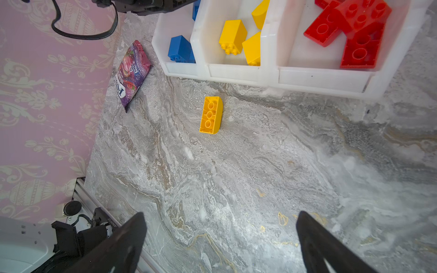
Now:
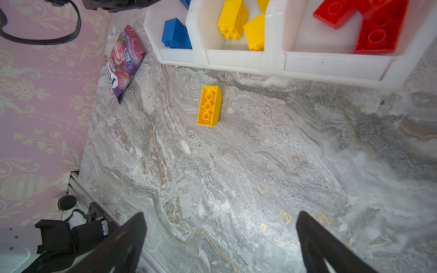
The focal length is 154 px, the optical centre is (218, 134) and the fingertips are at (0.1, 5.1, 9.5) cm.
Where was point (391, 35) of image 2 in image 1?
[372, 53]
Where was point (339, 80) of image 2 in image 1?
[328, 92]
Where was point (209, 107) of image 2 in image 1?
[211, 115]
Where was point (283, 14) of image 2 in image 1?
[276, 35]
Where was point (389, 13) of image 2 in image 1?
[369, 34]
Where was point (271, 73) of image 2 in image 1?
[267, 85]
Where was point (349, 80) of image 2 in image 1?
[336, 92]
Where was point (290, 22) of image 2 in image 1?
[282, 41]
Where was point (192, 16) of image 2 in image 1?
[196, 35]
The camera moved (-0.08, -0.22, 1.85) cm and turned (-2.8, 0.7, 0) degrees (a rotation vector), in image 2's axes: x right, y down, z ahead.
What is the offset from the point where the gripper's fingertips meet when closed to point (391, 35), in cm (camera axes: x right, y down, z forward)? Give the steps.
Match in image 1: (372, 53)
Lens distortion: small
Without the rotation = (372, 53) rotated by (2.8, -0.7, 0) degrees = (372, 44)
Disparity in x = 372 - 391 = -19 px
Pixels from centre = 372 - 218 = 154 px
Depth = (focal length * move right - pixels from centre * move ahead) / disparity = (154 * (-0.08) - 154 * 1.85) / (-19) = (-12.32 - 284.9) / (-19) = -297.22 / (-19) = 15.6 cm
Right of the camera ≈ 17.7 cm
Down from the camera ≈ -9.3 cm
From the fingertips = (right, down, depth) - fingertips = (17.7, -9.3, 15.6) - (0.1, 5.1, 9.5) = (17.6, -14.4, 6.1) cm
If I closed now, would that point be between the fingertips? no
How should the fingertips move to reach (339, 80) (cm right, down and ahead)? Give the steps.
Match in image 1: (328, 92)
Lens distortion: small, but non-square pixels can throw off triangulation
Depth by eye ≈ 16.4 cm
Right of the camera ≈ 13.0 cm
Down from the camera ≈ -5.3 cm
From the fingertips = (right, down, depth) - fingertips = (13.0, -5.3, 16.4) - (0.1, 5.1, 9.5) = (12.9, -10.4, 6.9) cm
If I closed now, would that point be between the fingertips? no
